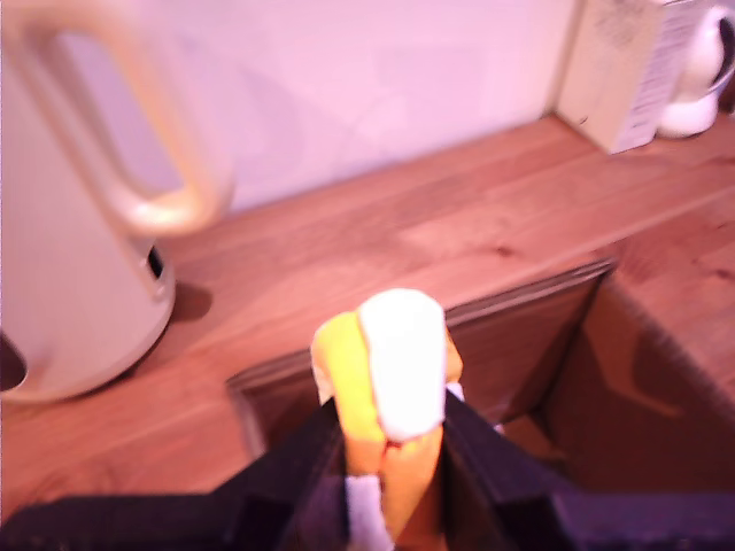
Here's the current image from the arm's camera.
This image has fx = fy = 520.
What depth does the camera see the footbag at (391,380) at?
=> 3.6 inches.
Depth estimate for the spot at pixel (229,340), please.
=> 15.3 inches.
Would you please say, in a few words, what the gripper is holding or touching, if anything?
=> A soft yellow, orange and white item
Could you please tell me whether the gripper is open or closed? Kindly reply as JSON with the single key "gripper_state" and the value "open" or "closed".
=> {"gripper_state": "closed"}
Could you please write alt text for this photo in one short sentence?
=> A gripper holds a soft, colorful item over an open brown box on a wooden counter.
